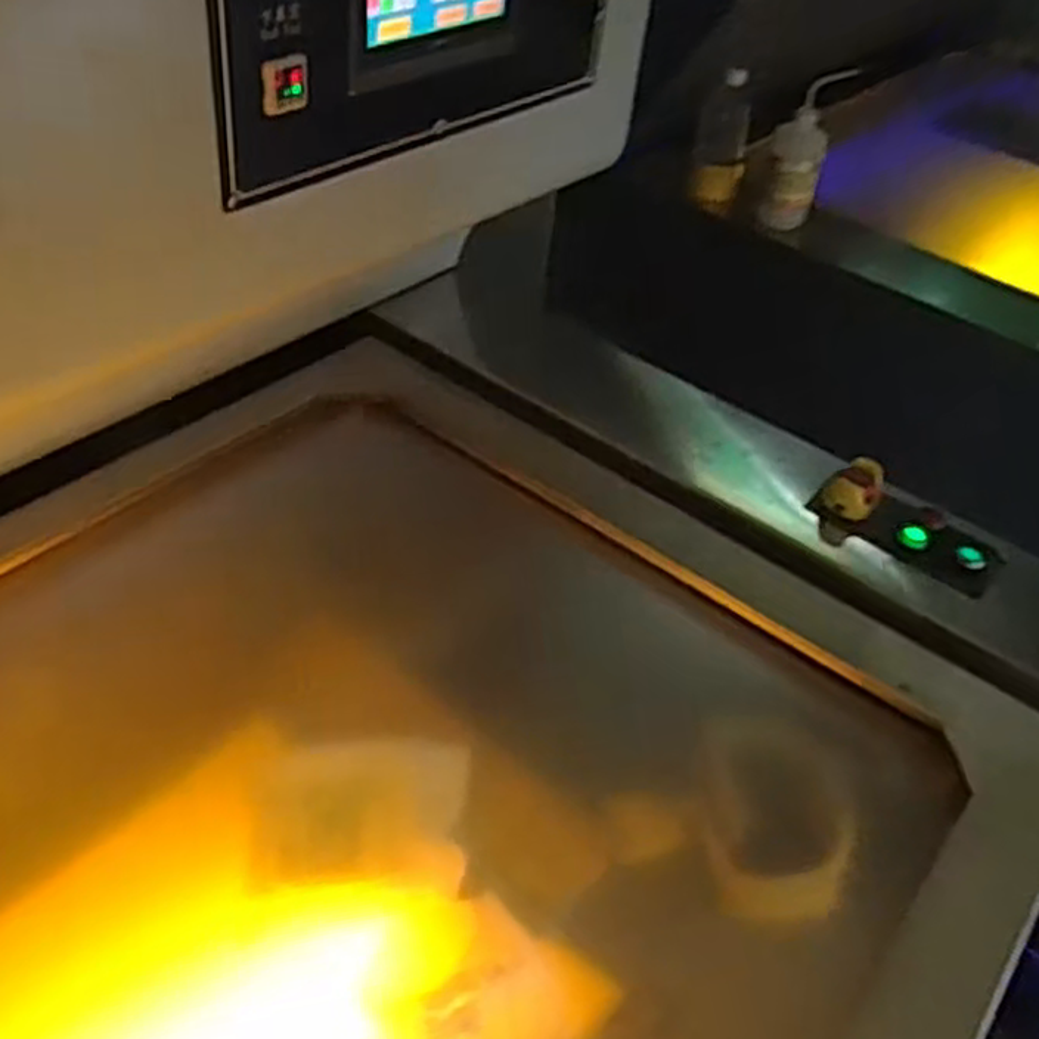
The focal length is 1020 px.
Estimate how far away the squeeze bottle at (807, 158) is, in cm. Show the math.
Edge pixels: (836, 71), (776, 233)
True size ≈ 23.9 cm
Size in the image = √((836 - 776)² + (233 - 71)²) = 173 px
Depth = focal length × true size / size in the image = 1020 × 23.9 / 173 = 140.9 cm
